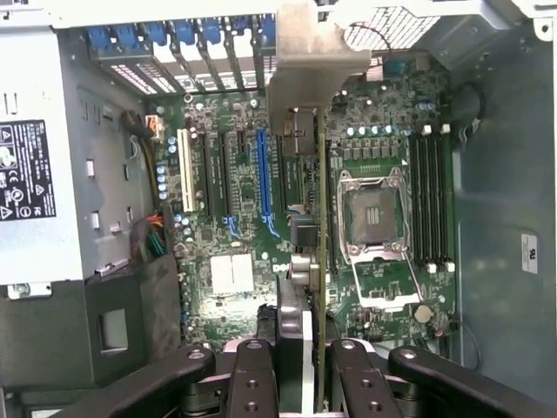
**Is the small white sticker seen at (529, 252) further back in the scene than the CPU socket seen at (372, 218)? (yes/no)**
No.

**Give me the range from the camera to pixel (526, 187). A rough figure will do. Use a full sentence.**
The camera sees pixel (526, 187) at a depth of 26 centimetres.

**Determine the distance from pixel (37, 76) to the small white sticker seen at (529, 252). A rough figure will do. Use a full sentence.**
Measured in 3D, the distance from pixel (37, 76) to the small white sticker seen at (529, 252) is 38 centimetres.

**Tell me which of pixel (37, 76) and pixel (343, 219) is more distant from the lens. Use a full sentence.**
Measured from the camera, the farther of pixel (37, 76) and pixel (343, 219) is pixel (343, 219).

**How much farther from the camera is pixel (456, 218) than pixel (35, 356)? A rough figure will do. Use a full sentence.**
Subtracting the depth of pixel (35, 356) from that of pixel (456, 218) gives 14 centimetres.

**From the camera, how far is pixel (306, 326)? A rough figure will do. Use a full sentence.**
The depth at pixel (306, 326) is 11 centimetres.

